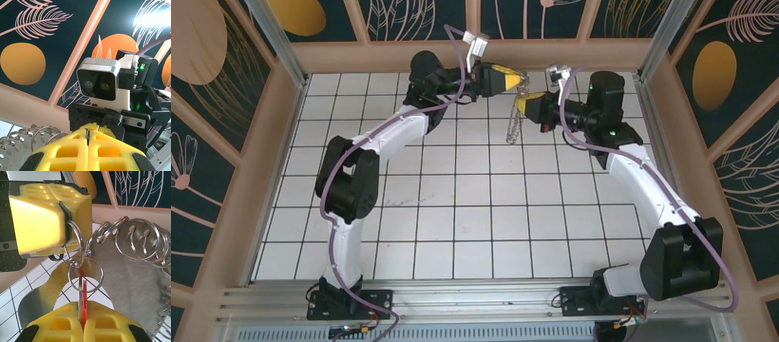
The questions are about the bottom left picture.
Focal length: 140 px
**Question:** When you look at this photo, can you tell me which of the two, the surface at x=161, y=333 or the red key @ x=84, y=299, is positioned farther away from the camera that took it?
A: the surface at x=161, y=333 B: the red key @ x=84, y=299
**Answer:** A

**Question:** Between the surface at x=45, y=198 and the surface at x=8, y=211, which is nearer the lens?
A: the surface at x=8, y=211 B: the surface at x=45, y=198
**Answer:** B

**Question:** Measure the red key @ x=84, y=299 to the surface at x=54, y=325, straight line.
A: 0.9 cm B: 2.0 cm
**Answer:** B

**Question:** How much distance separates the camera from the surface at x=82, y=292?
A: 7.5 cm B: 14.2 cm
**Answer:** A

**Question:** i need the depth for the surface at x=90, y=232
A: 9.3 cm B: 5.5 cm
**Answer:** A

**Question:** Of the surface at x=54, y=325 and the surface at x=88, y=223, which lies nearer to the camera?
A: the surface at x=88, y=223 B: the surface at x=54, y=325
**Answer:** B

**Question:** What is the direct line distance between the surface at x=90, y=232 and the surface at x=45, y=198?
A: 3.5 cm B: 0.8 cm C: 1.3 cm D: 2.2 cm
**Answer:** A

